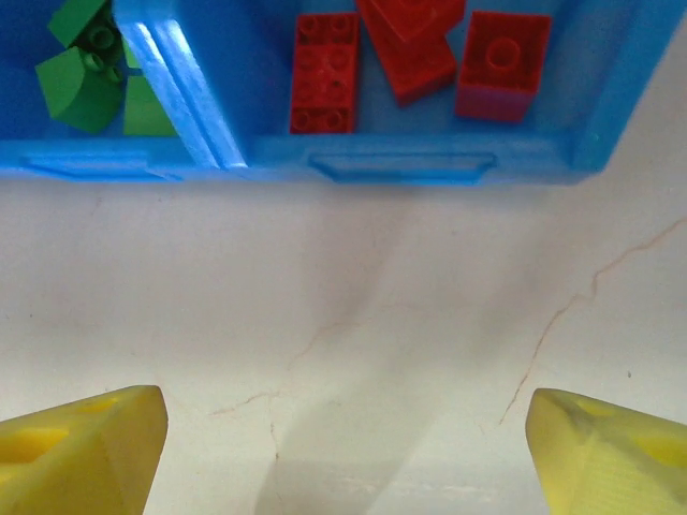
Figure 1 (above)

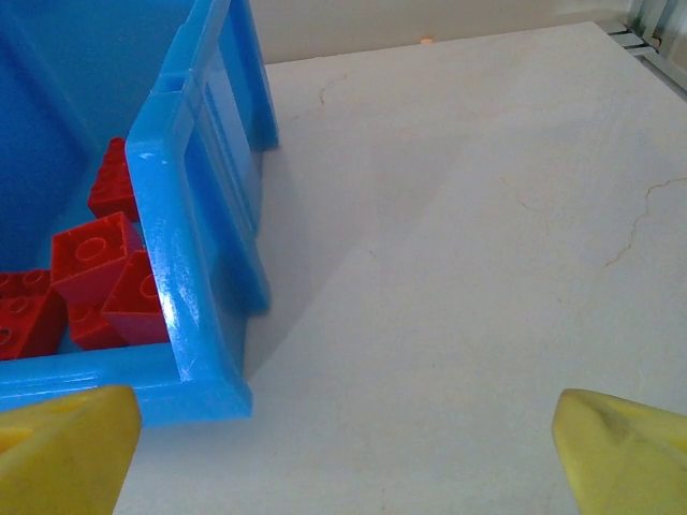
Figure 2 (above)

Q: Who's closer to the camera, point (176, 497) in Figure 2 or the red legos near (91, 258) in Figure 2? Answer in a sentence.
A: Point (176, 497) in Figure 2 sits closer.
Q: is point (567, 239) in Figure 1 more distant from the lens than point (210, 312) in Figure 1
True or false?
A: False.
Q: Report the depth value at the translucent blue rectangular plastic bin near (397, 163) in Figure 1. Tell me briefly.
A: Depth: 17.4 centimetres.
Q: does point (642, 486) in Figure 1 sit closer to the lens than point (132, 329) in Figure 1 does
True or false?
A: True.
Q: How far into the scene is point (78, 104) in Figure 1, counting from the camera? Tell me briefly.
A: Roughly 23.5 centimetres from the viewpoint.
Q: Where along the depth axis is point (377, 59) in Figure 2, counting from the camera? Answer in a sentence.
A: The depth is 36.3 centimetres.
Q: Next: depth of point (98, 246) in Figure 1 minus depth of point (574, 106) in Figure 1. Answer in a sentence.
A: Depth difference is 11.0 centimetres.
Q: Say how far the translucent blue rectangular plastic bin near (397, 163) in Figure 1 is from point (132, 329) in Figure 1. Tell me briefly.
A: Approximately 19.1 centimetres.
